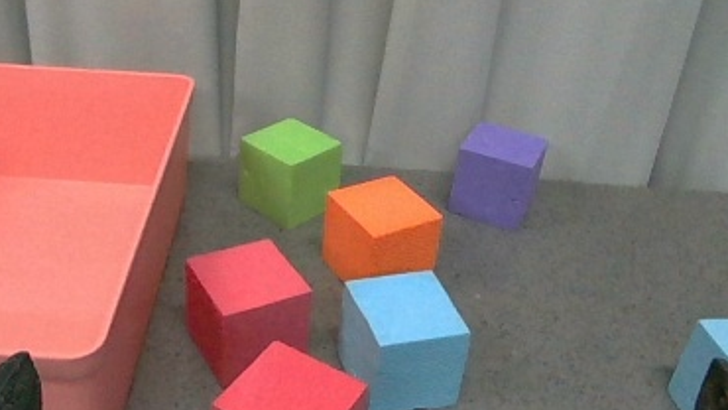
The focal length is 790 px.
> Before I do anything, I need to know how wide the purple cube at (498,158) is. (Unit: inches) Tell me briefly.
Probably around 2.5 in.
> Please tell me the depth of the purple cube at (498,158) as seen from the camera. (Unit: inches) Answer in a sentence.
It's about 24.8 in away.
